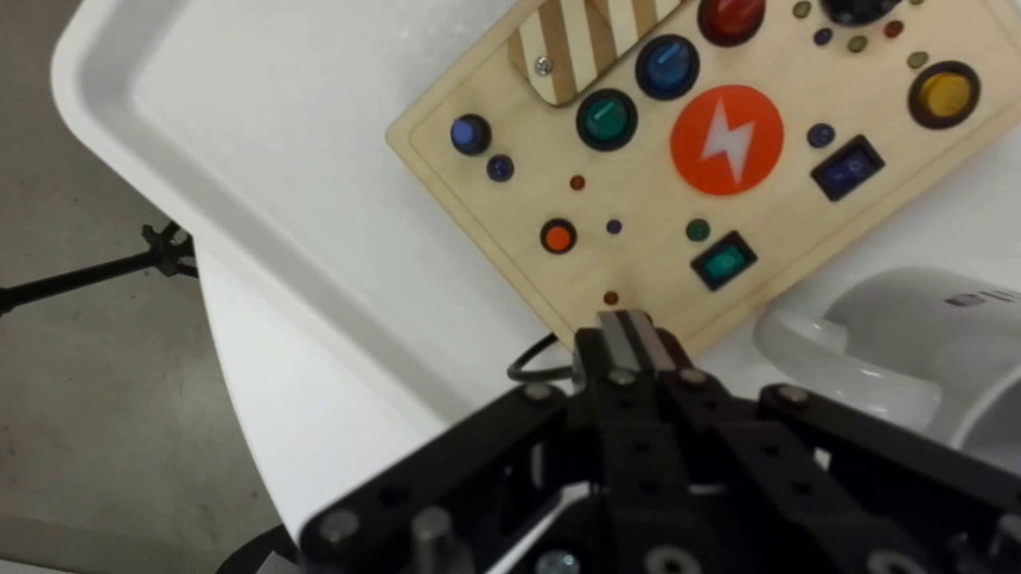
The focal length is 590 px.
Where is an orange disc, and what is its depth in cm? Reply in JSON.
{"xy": [728, 128], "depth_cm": 20.6}
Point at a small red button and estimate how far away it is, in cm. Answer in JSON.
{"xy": [739, 25], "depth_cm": 19.7}
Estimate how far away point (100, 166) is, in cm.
106.2
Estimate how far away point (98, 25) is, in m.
0.242
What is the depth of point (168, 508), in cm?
125.9
